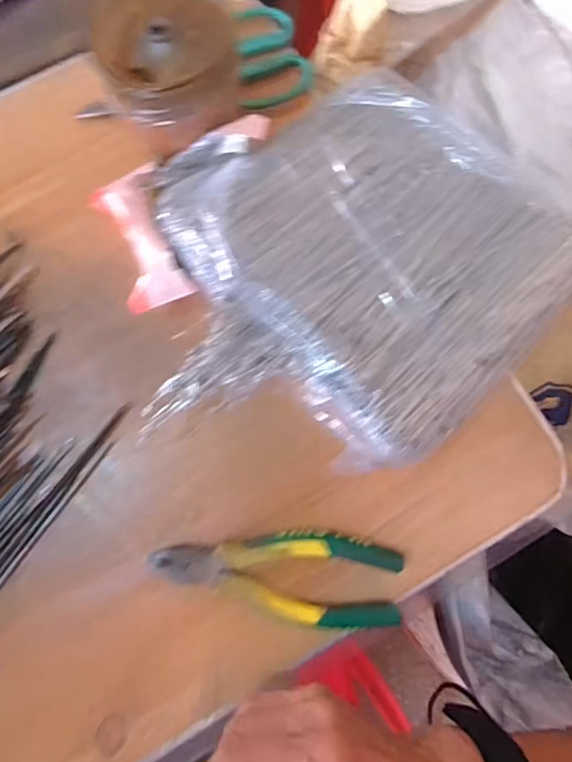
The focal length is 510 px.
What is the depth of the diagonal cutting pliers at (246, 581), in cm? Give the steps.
Edge pixels: (150, 555), (399, 573)
Real size across the view ≈ 15.7 cm
Apparent size = sqrt((399 - 150)^2 + (573 - 555)^2) = 250 px
Depth = focal length * real size / apparent size = 510 * 15.7 / 250 = 32.0 cm
